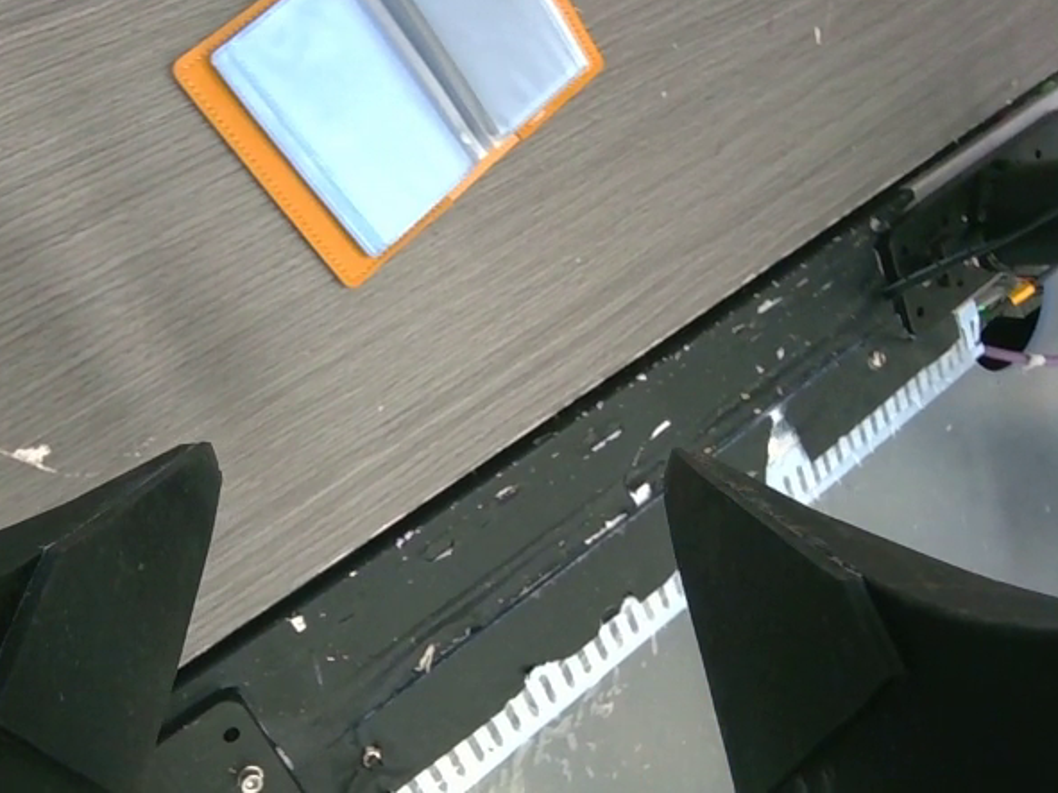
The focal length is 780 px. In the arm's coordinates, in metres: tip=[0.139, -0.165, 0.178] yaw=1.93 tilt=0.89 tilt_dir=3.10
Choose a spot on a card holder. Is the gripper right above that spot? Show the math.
Card holder: at (403, 59)
Going straight down, the gripper lands at: (256, 385)
Error right in the image ≈ 0.056 m
Error up in the image ≈ 0.127 m
Image right, in the arm's axes = (cos(yaw), sin(yaw)) = (cos(1.93), sin(1.93)) = (-0.352, 0.936)
Image up, in the arm's axes = (-sin(yaw), cos(yaw)) = (-0.936, -0.352)
Move = error right · image right + error up · image up = 0.056 · (-0.352, 0.936) + 0.127 · (-0.936, -0.352) = (-0.139, 0.008) m
Goal = tip + move = (0.139, -0.165) + (-0.139, 0.008) = (0.000, -0.157) m
Distance to move = √((-0.139)² + 0.008²) = 0.139 m
Lined up (within 0.02 m)? 0.139 ≥ 0.02, so no
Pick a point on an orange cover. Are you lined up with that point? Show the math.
Orange cover: at (238, 126)
Going straight down, the gripper lands at: (256, 385)
Error right in the image ≈ -0.007 m
Error up in the image ≈ 0.096 m
Image right, in the arm's axes = (cos(yaw), sin(yaw)) = (cos(1.93), sin(1.93)) = (-0.352, 0.936)
Image up, in the arm's axes = (-sin(yaw), cos(yaw)) = (-0.936, -0.352)
Move = error right · image right + error up · image up = -0.007 · (-0.352, 0.936) + 0.096 · (-0.936, -0.352) = (-0.087, -0.040) m
Goal = tip + move = (0.139, -0.165) + (-0.087, -0.040) = (0.052, -0.205) m
Distance to move = √((-0.087)² + (-0.040)²) = 0.096 m
Lined up (within 0.02 m)? 0.096 ≥ 0.02, so no
